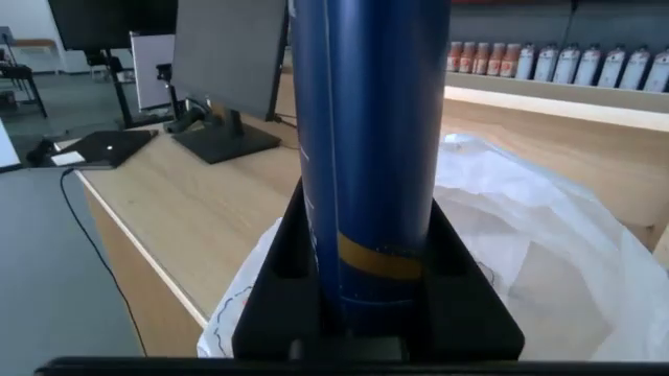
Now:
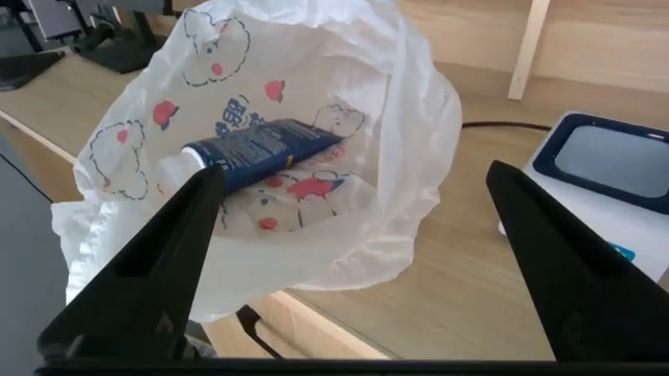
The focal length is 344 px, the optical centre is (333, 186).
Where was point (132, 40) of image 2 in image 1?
[221, 126]
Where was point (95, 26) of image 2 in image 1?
[188, 109]
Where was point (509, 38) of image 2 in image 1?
[652, 195]
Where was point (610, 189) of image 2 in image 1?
out of view
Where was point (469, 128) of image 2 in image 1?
hidden
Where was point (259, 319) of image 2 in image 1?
out of view
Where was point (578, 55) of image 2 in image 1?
out of view
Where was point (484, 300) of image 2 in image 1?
out of view
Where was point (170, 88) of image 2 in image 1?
hidden
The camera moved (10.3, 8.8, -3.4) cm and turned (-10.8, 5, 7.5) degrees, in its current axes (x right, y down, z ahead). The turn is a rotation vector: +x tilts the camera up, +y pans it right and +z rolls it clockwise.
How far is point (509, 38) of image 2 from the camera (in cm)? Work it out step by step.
Same point in image 1: (652, 195)
Lens distortion: small
Corrected for the turn = (652, 195) rotated by (10.8, -5, -7.5) degrees = (601, 93)
Disparity in x = 601 - 509 = 92 px
Pixels from centre = 601 - 333 = 268 px
Depth = (focal length * move right - pixels from centre * move ahead) / disparity = (344 * 10.3 - 268 * (-3.4)) / 92 = (3543.2 - (-911.2)) / 92 = 4454.4 / 92 = 48.4 cm
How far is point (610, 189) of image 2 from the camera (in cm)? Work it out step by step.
Same point in image 1: out of view, so can't triangulate
Estimated depth ≈ 21.8 cm
